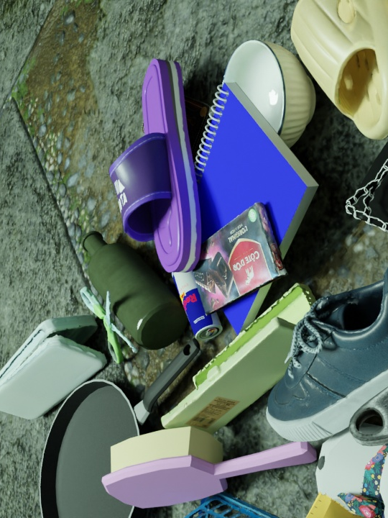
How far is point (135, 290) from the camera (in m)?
0.796
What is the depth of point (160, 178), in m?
0.714
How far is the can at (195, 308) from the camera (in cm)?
76.0
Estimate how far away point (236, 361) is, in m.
0.634
